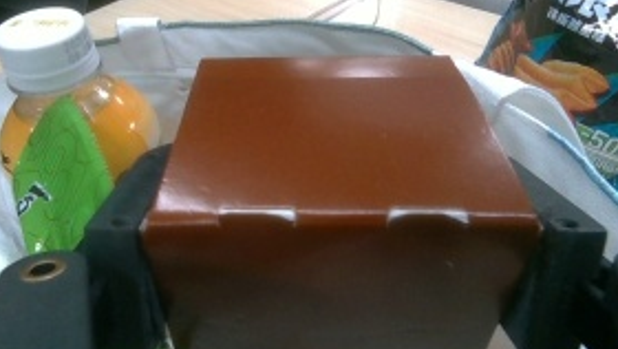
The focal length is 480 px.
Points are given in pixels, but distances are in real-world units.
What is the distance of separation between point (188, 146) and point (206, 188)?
0.46 inches

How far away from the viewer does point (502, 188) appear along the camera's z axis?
0.247 feet

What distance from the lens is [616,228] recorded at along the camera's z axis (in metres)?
0.130

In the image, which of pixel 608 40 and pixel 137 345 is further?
pixel 608 40

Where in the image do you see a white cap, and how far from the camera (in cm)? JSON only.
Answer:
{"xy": [56, 87], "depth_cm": 15.0}

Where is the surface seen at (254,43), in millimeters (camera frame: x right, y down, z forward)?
(-25, -60, 214)

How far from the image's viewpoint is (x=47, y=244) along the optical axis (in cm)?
13.4

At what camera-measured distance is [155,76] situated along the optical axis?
10.07 inches

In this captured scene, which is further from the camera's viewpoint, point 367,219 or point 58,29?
point 58,29

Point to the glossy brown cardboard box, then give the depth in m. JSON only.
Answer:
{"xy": [338, 199], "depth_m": 0.071}

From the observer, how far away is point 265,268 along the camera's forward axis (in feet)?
0.240

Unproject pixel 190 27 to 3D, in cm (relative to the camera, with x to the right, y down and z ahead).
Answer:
(-5.8, -7.2, 22.7)

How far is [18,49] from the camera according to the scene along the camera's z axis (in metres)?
0.140

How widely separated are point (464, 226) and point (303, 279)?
0.99 inches

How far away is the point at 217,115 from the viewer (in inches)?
3.47

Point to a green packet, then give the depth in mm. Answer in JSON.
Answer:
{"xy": [62, 177], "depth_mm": 138}

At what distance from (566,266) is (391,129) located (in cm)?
3.4

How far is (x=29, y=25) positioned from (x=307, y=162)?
0.124 m

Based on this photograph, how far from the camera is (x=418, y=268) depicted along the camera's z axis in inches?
2.95
